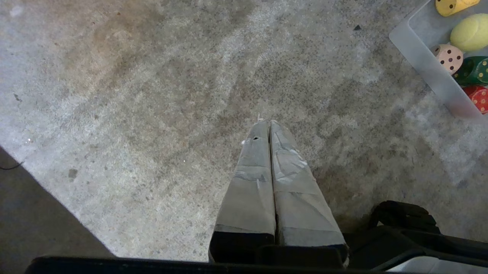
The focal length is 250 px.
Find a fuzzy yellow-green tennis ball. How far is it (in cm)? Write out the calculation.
Position in the image: (470, 31)
Edges: (469, 16), (469, 51)
Apparent span = 51 - 16 = 35 px
True span ≈ 6.2 cm
Depth = focal length · true span / apparent span = 250 · 6.2 / 35 = 44.3 cm
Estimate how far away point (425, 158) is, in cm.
54.2
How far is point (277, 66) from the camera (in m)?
0.51
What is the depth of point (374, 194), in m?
0.55
